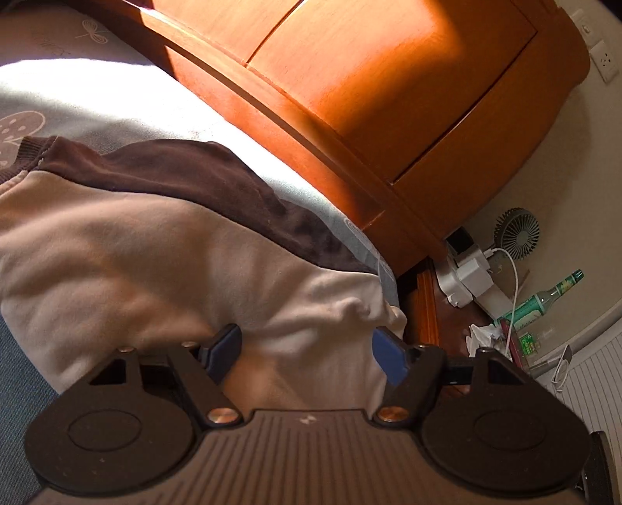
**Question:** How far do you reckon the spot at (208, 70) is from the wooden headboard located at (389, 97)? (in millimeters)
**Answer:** ~245 millimeters

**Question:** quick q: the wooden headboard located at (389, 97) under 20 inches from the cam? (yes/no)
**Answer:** yes

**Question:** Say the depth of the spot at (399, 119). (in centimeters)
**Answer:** ~31.9 centimeters

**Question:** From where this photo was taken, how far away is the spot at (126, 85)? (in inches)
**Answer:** ~9.6 inches

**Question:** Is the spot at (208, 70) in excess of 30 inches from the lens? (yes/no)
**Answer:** no

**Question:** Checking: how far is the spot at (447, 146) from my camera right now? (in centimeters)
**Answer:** ~31.7 centimeters

